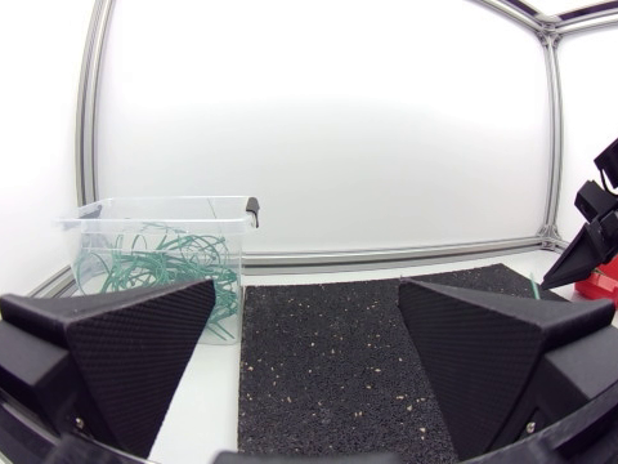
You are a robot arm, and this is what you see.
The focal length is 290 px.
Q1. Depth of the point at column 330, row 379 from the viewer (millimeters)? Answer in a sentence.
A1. The estimated depth of the point at column 330, row 379 from the camera is 294 mm.

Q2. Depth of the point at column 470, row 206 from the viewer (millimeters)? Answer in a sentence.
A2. The estimated depth of the point at column 470, row 206 from the camera is 704 mm.

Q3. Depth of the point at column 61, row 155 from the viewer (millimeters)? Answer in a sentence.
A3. The estimated depth of the point at column 61, row 155 from the camera is 413 mm.

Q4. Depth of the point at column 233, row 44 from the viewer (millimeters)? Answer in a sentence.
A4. The estimated depth of the point at column 233, row 44 from the camera is 506 mm.

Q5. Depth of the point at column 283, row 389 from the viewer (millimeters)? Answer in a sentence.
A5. The estimated depth of the point at column 283, row 389 from the camera is 276 mm.

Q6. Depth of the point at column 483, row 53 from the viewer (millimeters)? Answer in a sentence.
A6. The estimated depth of the point at column 483, row 53 from the camera is 591 mm.

